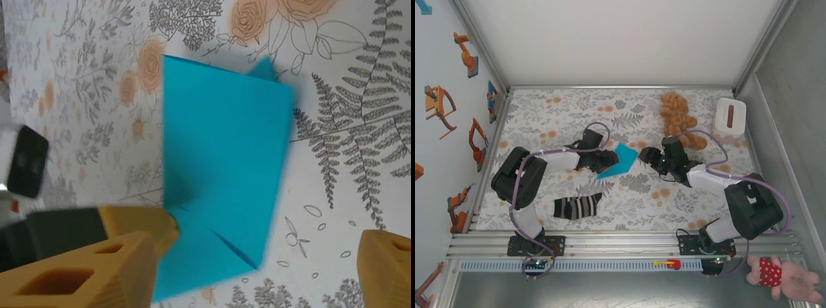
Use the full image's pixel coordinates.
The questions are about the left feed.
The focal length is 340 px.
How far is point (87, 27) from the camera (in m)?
0.346
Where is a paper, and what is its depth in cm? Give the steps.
Location: (224, 152)
Edges: (219, 281), (229, 71)
Span in the image = √((229 - 219)² + (281 - 71)²) = 210 px
Physical span ≈ 12.6 cm
Distance = focal length × physical span / span in the image = 340 × 12.6 / 210 = 20.4 cm
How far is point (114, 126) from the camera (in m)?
0.305
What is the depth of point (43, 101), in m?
0.459
